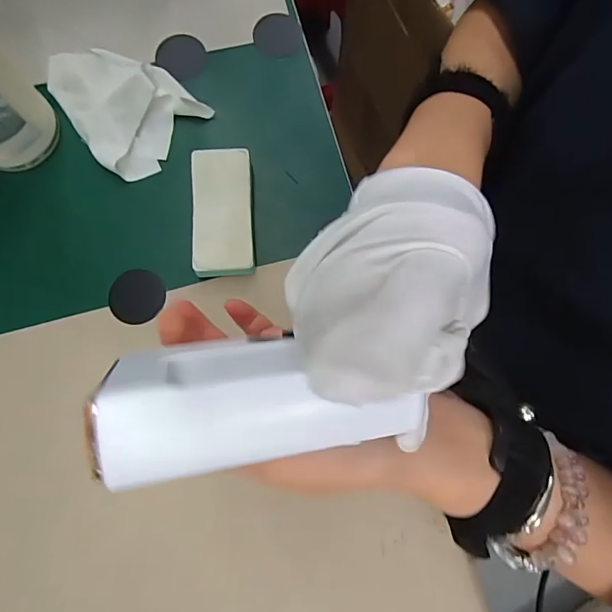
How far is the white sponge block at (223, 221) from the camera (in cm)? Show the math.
Opposite edges: (218, 149), (223, 275)
Physical size ≈ 8.8 cm
Apparent size = sqrt((223 - 218)^2 + (275 - 149)^2) = 126 px
Focal length ≈ 420 px
Distance = focal length * physical size / apparent size = 420 * 8.8 / 126 = 29.3 cm
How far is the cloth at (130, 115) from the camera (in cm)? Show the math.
Opposite edges: (54, 54), (165, 160)
Physical size ≈ 11.1 cm
Apparent size = sqrt((165 - 54)^2 + (160 - 54)^2) = 153 px
Distance = focal length * physical size / apparent size = 420 * 11.1 / 153 = 30.5 cm
